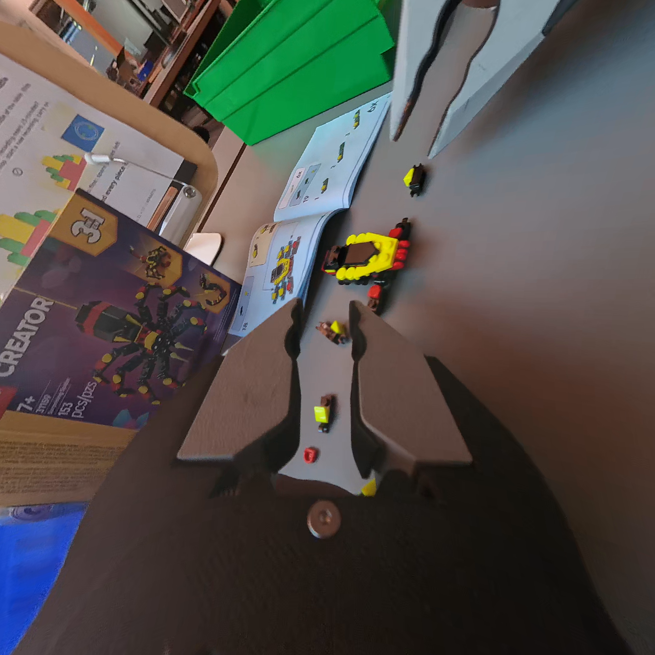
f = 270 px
Which is closer to where the photo was taken from, the spot at (171,48) or the spot at (469,313)?
spot at (469,313)

At what distance from the camera does the spot at (217,124) appear? Report lengths in mm. Number only.
2767

What's the distance to the spot at (226,119) from the camera position? Report lengths in mm. Number only.
400

Estimate the distance between the camera and the spot at (616,422). Report lengths in mm. Number only.
97

What's the distance to the spot at (299,232) from the camera position? Report lengths in mm. Number only.
229

Find the depth of the spot at (487,336). Report lengths in mm. Number only.
133

